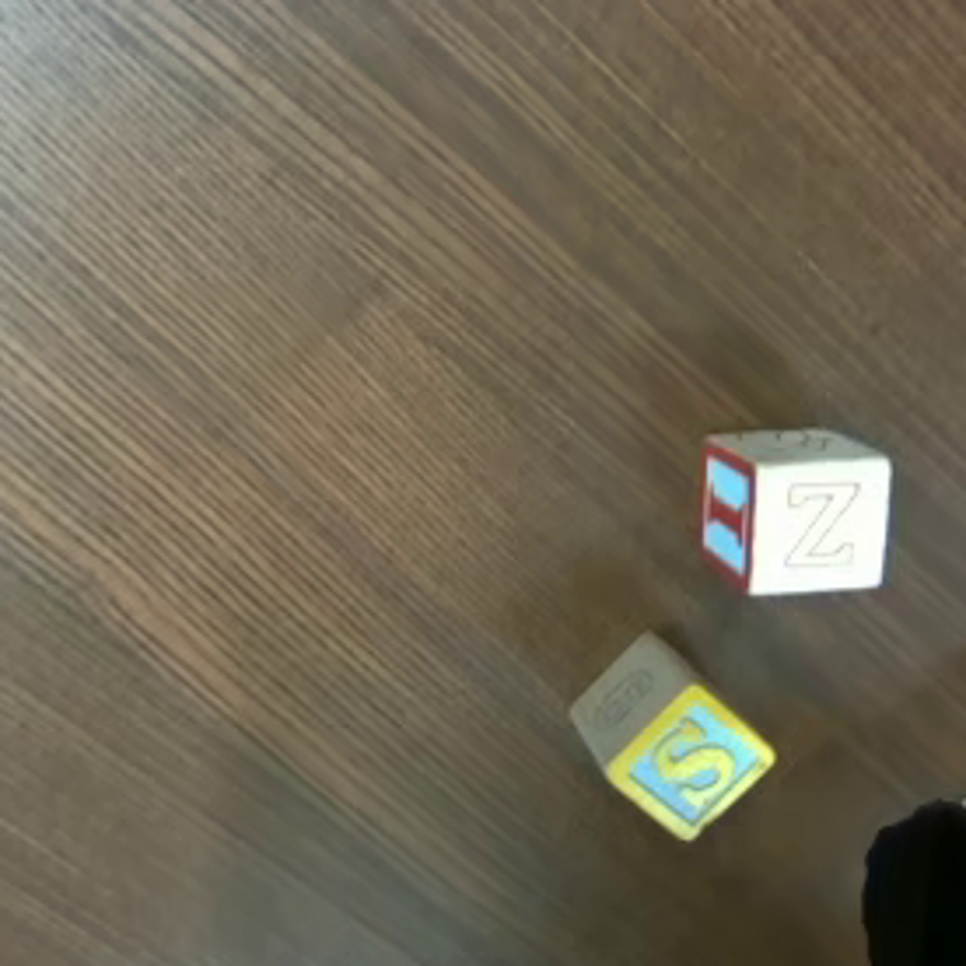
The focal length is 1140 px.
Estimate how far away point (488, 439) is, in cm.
26.5
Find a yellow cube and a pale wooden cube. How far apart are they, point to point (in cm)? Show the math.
Yellow cube: at (680, 754), depth ≈ 25.4 cm
Pale wooden cube: at (796, 491), depth ≈ 24.3 cm
Offset in the image plane ≈ 6.3 cm
Depth offset = 25.4 - 24.3 = 1.1 cm
Distance = sqrt(offset in the image plane^2 + depth offset^2) = sqrt(6.3^2 + 1.1^2) = 6.4 cm
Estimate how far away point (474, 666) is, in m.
0.28
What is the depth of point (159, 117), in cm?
24.2
